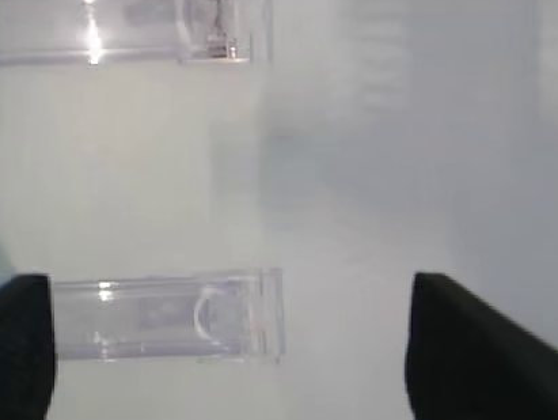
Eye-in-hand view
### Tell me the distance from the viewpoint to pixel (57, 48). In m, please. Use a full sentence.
From the look of it, pixel (57, 48) is 0.258 m from the camera.

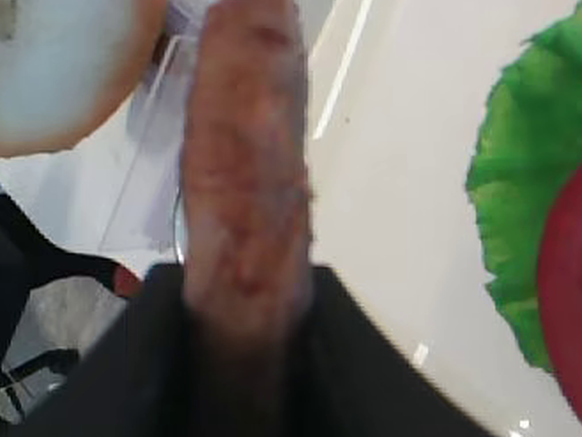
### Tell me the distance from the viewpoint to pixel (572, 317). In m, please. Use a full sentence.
From the look of it, pixel (572, 317) is 0.202 m from the camera.

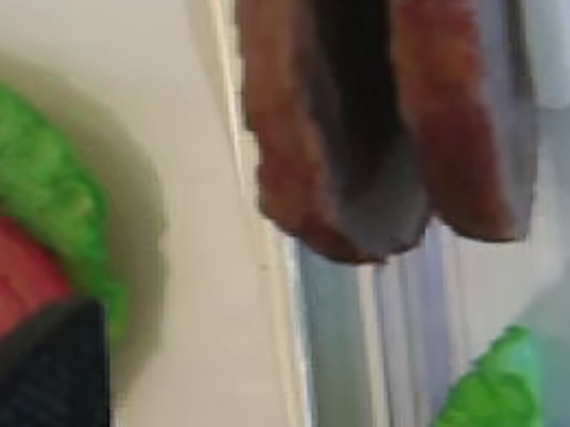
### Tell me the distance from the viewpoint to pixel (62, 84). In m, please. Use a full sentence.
From the look of it, pixel (62, 84) is 0.288 m from the camera.

